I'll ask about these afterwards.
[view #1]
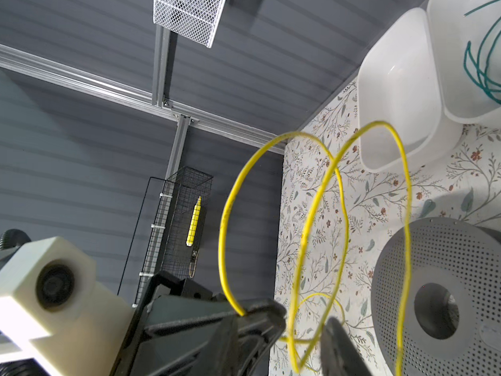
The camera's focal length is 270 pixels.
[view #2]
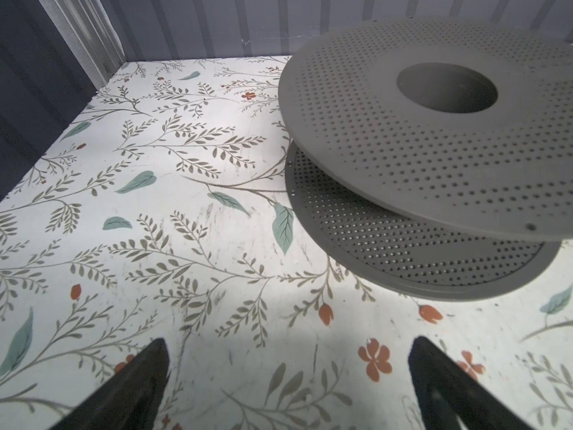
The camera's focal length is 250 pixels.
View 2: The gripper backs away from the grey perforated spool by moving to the left.
